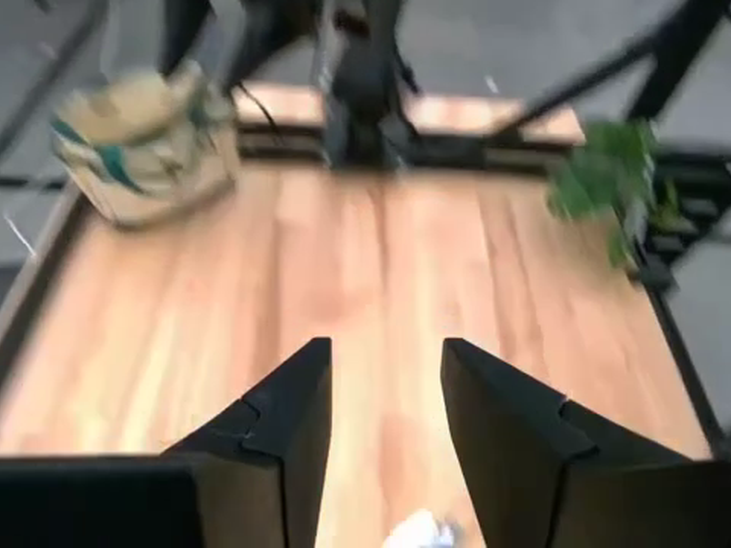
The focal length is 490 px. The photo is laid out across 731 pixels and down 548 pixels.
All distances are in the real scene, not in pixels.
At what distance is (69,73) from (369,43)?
2252 mm

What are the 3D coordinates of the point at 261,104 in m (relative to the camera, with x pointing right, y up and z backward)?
(-0.166, 0.269, -0.776)

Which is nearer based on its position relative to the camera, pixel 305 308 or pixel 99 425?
pixel 99 425

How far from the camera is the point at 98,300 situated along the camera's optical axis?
557mm

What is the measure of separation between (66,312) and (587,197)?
62.7cm

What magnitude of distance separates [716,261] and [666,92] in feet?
5.063

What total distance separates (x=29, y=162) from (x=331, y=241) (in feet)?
5.923

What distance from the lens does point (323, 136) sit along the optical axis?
0.738 m

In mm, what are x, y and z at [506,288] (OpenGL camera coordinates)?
(174, -18, -619)

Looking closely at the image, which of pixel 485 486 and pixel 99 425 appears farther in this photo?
pixel 99 425

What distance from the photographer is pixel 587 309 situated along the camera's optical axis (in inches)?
24.03

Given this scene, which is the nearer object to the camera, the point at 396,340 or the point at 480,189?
the point at 396,340

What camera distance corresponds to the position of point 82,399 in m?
0.485

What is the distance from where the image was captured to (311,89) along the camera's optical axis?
0.823m

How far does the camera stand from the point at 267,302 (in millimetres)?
575

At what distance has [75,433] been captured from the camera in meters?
0.464

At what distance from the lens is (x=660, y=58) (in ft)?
1.963
